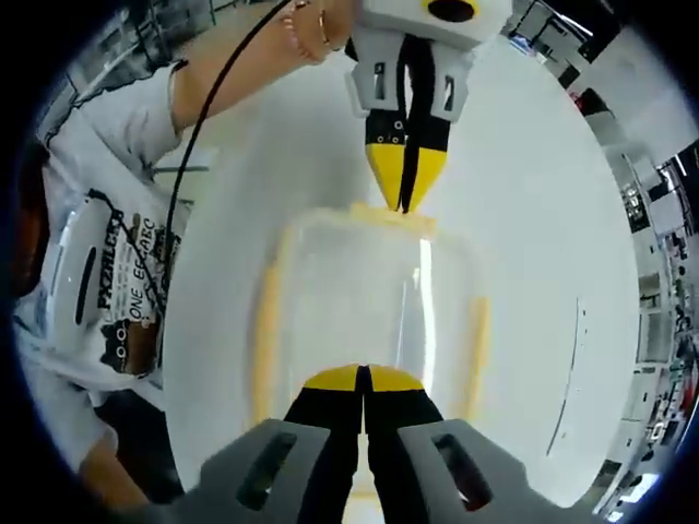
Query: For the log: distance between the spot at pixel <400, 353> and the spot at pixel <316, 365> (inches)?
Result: 3 in
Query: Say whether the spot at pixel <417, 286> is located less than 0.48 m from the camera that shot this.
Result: Yes
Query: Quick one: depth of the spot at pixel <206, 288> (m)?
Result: Roughly 0.19 m.
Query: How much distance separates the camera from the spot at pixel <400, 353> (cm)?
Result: 20 cm or so.
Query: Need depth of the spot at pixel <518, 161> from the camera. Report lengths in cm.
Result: About 29 cm.
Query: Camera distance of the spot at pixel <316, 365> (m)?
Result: Looks like 0.19 m.
